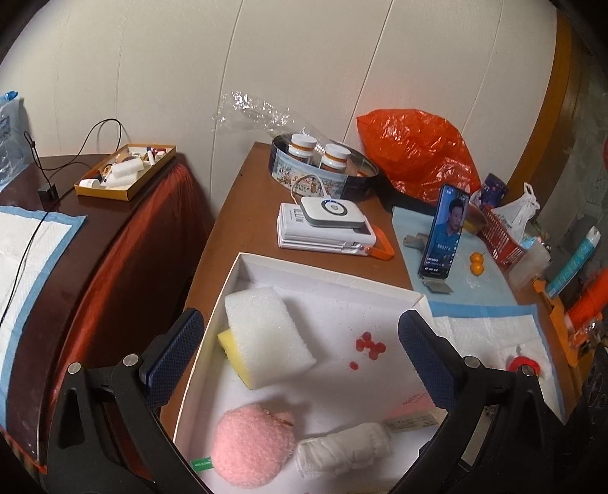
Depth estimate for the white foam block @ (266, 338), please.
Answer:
Approximately 184 mm.
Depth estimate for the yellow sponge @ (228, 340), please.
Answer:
Approximately 189 mm.
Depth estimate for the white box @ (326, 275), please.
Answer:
Approximately 277 mm.
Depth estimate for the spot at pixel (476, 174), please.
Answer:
Approximately 455 mm.
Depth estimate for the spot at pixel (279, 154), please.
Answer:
Approximately 460 mm.
